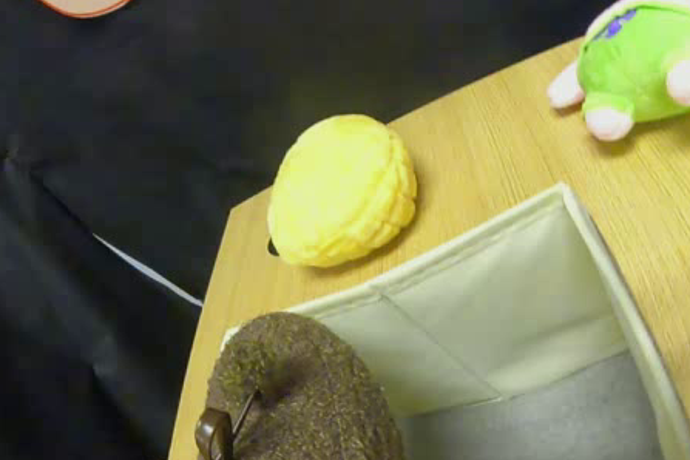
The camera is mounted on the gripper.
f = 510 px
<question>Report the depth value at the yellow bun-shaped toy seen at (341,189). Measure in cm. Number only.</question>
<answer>43.8</answer>
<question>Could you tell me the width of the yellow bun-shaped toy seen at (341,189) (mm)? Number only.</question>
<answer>145</answer>
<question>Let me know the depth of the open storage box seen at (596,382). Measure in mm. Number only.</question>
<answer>289</answer>
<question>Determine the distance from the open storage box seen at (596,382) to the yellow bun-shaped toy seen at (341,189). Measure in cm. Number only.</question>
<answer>27.8</answer>
